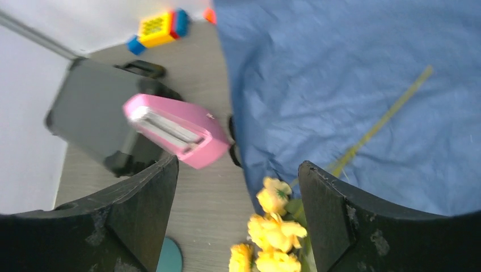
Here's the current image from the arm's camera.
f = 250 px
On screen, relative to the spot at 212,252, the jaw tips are higher.
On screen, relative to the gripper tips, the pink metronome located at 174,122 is higher.
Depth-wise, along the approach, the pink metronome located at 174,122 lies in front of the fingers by 194mm.
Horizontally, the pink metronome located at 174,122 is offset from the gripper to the left.
